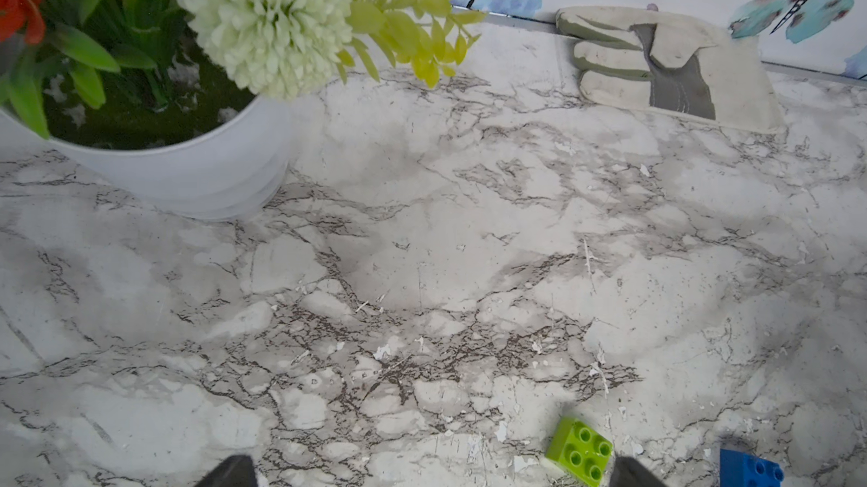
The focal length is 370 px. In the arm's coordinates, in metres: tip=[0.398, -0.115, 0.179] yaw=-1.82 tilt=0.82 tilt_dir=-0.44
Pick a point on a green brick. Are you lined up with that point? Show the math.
Green brick: at (578, 449)
Where the gripper would land if lowered vertically: (379, 428)
Gap right in the image ≈ 0.132 m
Gap up in the image ≈ -0.013 m
Image right, in the arm's axes = (cos(yaw), sin(yaw)) = (cos(-1.82), sin(-1.82)) = (-0.247, -0.969)
Image up, in the arm's axes = (-sin(yaw), cos(yaw)) = (0.969, -0.247)
Move = gap right × image right + gap up × image up = 0.132 × (-0.247, -0.969) + (-0.013) × (0.969, -0.247) = (-0.045, -0.125) m
New position = tip + move = (0.398, -0.115) + (-0.045, -0.125) = (0.353, -0.240) m
Length of the move = √((-0.045)² + (-0.125)²) = 0.133 m
Lined up (within 0.02 m)? 0.133 ≥ 0.02, so no
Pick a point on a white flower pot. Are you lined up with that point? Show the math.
White flower pot: at (210, 178)
Where the gripper would land if lowered vertically: (379, 428)
Gap right in the image ≈ -0.097 m
Gap up in the image ≈ 0.117 m
Image right, in the arm's axes = (cos(yaw), sin(yaw)) = (cos(-1.82), sin(-1.82)) = (-0.247, -0.969)
Image up, in the arm's axes = (-sin(yaw), cos(yaw)) = (0.969, -0.247)
Move = gap right × image right + gap up × image up = -0.097 × (-0.247, -0.969) + 0.117 × (0.969, -0.247) = (0.137, 0.065) m
New position = tip + move = (0.398, -0.115) + (0.137, 0.065) = (0.535, -0.050) m
Length of the move = √(0.137² + 0.065²) = 0.152 m
Lined up (within 0.02 m)? 0.152 ≥ 0.02, so no
